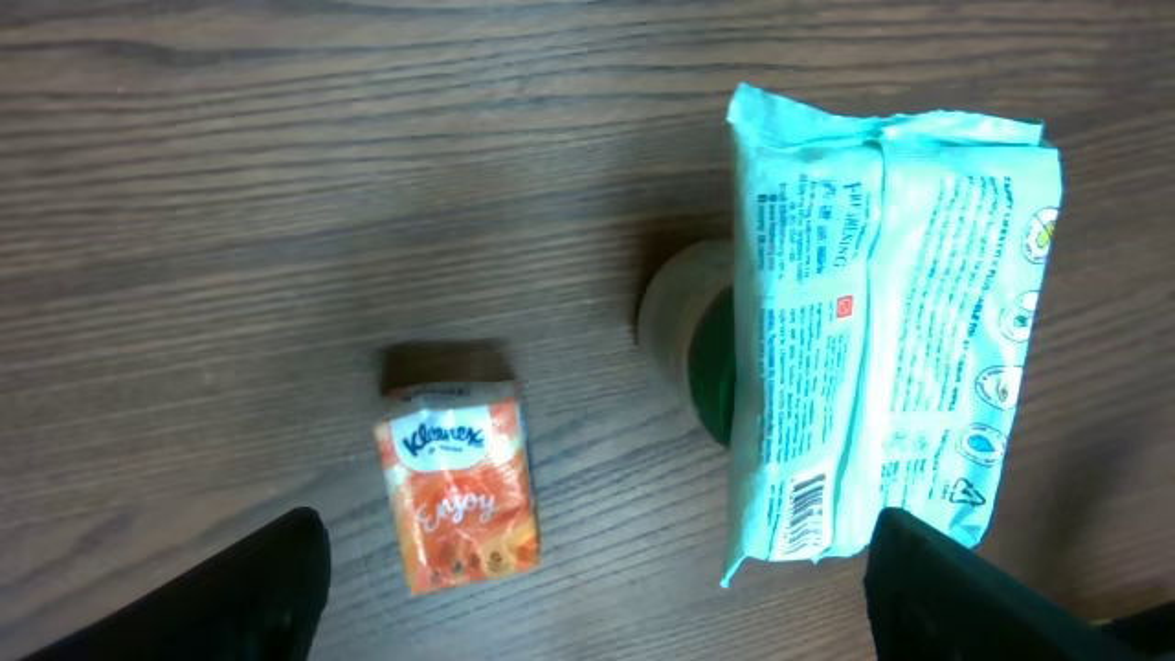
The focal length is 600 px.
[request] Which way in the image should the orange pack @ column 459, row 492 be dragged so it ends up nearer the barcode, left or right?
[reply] right
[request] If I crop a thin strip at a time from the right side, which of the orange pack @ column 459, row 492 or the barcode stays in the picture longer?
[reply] the orange pack
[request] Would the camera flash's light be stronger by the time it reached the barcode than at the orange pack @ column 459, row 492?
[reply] yes
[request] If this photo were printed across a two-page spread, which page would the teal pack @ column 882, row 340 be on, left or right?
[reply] right
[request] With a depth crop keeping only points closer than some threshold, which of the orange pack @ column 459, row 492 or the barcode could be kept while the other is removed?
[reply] the barcode
